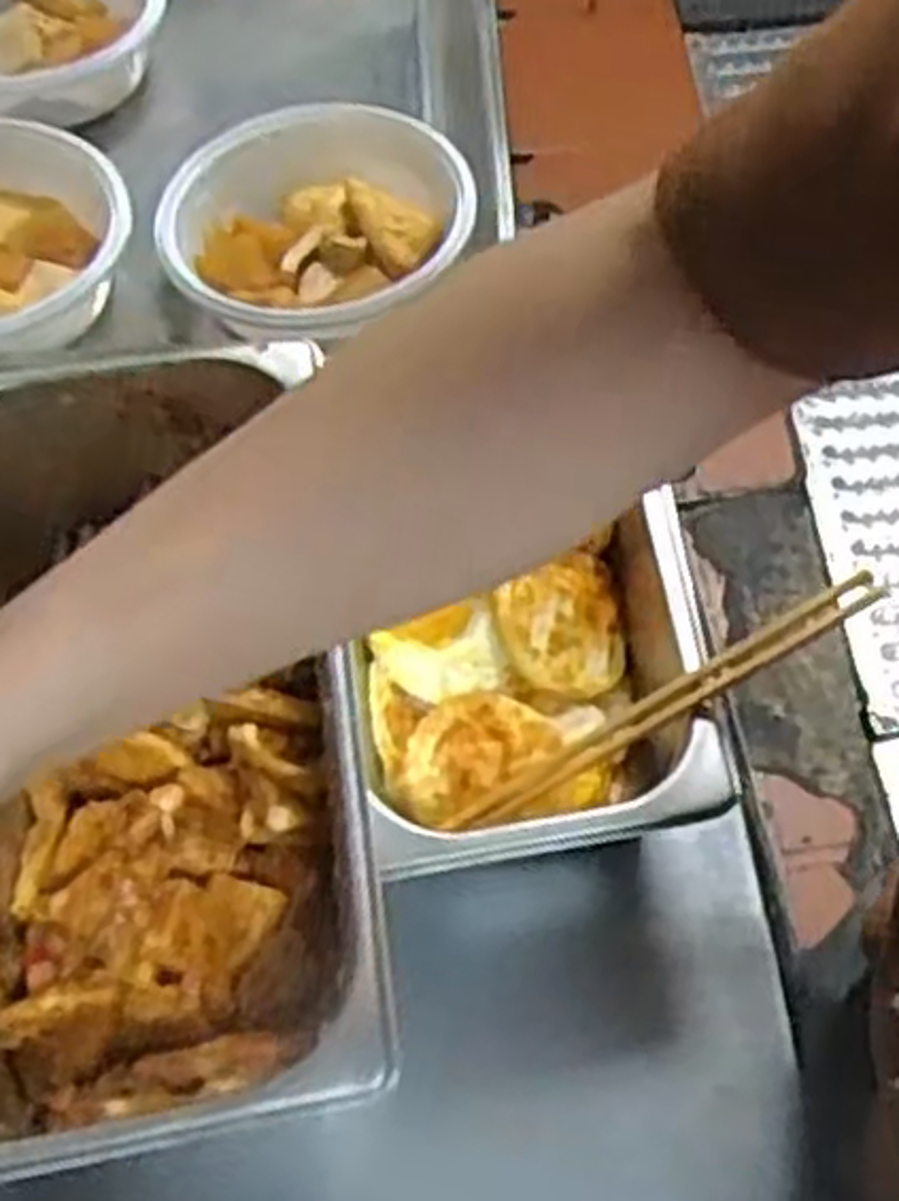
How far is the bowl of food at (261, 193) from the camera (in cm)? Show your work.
Edge pixels: (153, 222), (478, 222)
True size: about 18.2 cm
Size in the image = 478 - 153 = 325 px
Focal length: about 1420 px
Distance = focal length * true size / size in the image = 1420 * 18.2 / 325 = 79.5 cm
